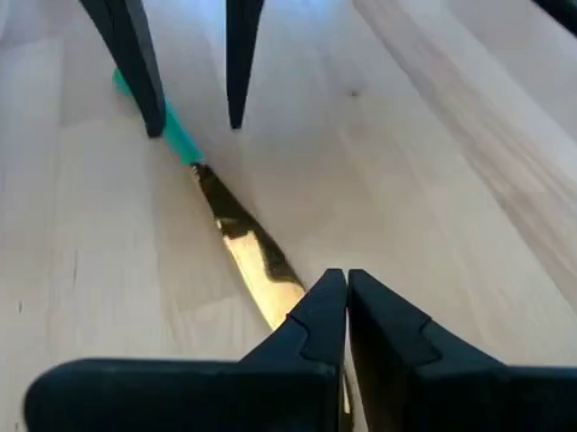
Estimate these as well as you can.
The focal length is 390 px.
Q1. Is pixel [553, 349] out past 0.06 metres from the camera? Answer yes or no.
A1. yes

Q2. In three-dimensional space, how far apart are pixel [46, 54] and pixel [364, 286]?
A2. approx 0.283 metres

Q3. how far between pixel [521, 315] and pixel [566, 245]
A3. 0.036 metres or so.

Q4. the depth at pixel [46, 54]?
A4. Somewhere near 0.267 metres.

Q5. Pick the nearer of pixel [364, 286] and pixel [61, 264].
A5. Pixel [364, 286], by the look of it.

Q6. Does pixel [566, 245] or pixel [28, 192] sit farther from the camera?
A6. Pixel [28, 192] lies farther out.

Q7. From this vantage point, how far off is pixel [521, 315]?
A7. I'd estimate 0.134 metres.

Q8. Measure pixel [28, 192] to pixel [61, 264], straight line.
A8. Just about 0.053 metres.

